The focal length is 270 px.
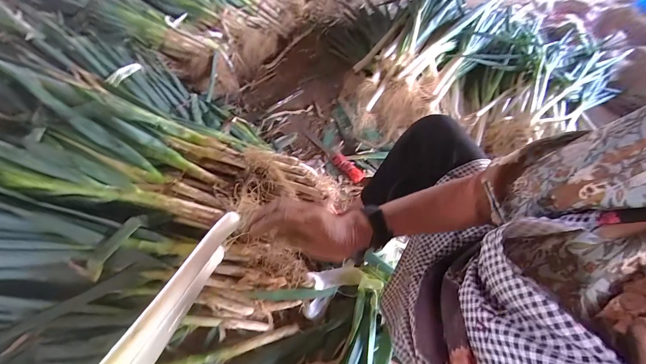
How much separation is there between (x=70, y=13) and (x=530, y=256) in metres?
1.632

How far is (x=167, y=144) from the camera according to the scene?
0.716 metres

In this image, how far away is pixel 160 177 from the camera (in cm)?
68.5

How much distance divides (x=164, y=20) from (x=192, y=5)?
0.202m

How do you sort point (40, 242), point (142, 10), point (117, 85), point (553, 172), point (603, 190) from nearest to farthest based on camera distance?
point (603, 190) < point (553, 172) < point (40, 242) < point (117, 85) < point (142, 10)

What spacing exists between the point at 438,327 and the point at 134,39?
4.739ft

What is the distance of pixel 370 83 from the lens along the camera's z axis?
1.098 metres

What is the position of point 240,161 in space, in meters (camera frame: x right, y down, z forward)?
(-0.230, -0.056, 0.763)

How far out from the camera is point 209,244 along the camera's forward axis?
1.140 feet

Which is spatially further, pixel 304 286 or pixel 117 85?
pixel 117 85

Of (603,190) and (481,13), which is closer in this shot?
(603,190)

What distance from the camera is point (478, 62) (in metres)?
1.322

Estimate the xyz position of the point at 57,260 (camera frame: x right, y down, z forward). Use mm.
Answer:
(-552, 163, 570)

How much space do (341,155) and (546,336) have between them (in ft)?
2.987

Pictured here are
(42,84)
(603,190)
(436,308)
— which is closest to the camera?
(603,190)

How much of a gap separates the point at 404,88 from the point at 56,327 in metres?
1.248

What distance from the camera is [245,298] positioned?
68.2cm

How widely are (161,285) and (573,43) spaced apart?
2069 mm

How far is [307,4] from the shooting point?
205.0 cm

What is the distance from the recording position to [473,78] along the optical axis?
4.344ft

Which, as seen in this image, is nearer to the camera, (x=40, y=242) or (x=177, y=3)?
(x=40, y=242)

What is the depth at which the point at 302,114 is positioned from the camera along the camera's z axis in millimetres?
1285

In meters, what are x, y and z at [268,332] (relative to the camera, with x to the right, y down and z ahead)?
(-0.144, 0.397, 0.721)
